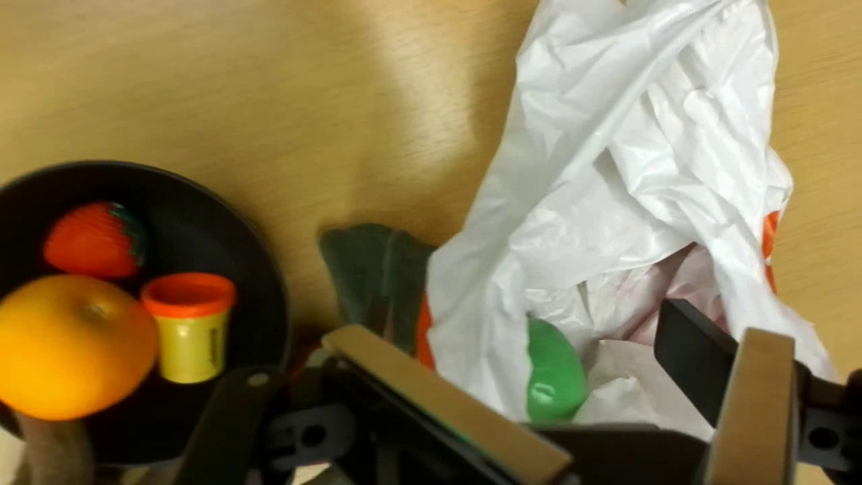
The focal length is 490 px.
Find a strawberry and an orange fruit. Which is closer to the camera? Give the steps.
Strawberry: at (94, 244), depth ~ 27.3 cm
Orange fruit: at (79, 337), depth ~ 24.8 cm
Compare the depths: 24.8 < 27.3
Closer to the camera: orange fruit
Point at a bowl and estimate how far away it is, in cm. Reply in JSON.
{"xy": [205, 241], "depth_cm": 31.4}
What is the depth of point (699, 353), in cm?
13.7
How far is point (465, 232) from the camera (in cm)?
26.0
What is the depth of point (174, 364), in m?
0.30
